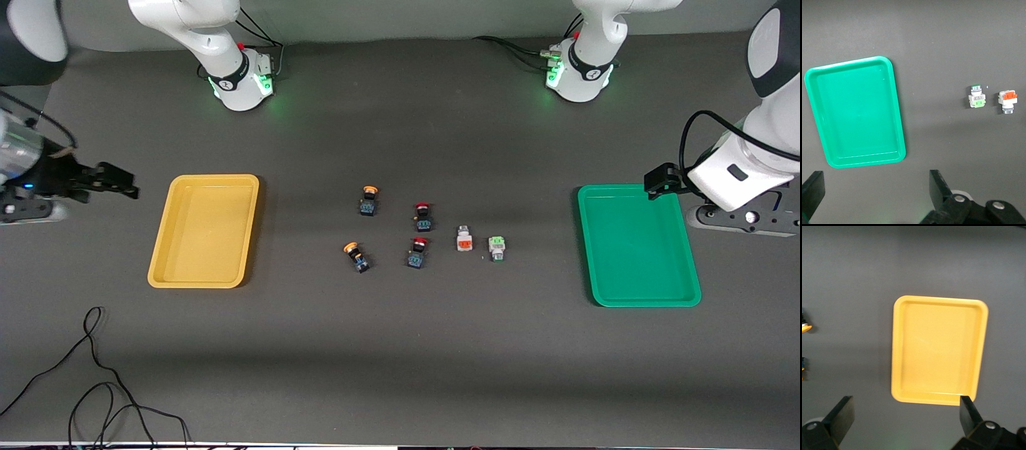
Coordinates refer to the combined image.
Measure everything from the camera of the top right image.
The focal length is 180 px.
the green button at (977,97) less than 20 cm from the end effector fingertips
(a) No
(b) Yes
a

